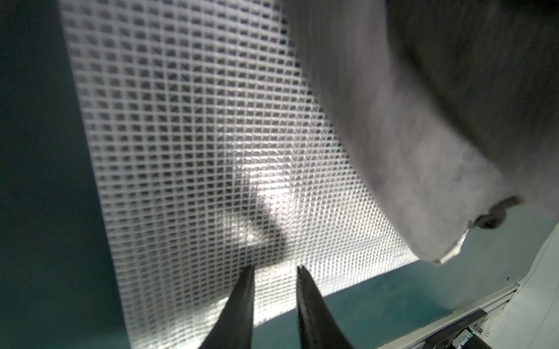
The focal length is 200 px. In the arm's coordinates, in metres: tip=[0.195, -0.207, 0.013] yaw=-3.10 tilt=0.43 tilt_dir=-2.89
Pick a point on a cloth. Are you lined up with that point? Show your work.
Cloth: pixel (424, 151)
Where the gripper would land: (273, 272)
Offset right in the picture ≈ 0.066 m
Offset up in the picture ≈ 0.057 m
Picture right, in the arm's axes = (cos(yaw), sin(yaw)) = (cos(-3.10), sin(-3.10)) = (-0.999, -0.042)
Picture up, in the arm's axes = (-sin(yaw), cos(yaw)) = (0.042, -0.999)
Move = offset right × picture right + offset up × picture up = 0.066 × (-0.999, -0.042) + 0.057 × (0.042, -0.999) = (-0.064, -0.060) m
Goal = tip + move = (0.195, -0.207) + (-0.064, -0.060) = (0.131, -0.267) m
Distance to move = √((-0.064)² + (-0.060)²) = 0.088 m
Lined up (within 0.02 m)? 0.088 ≥ 0.02, so no
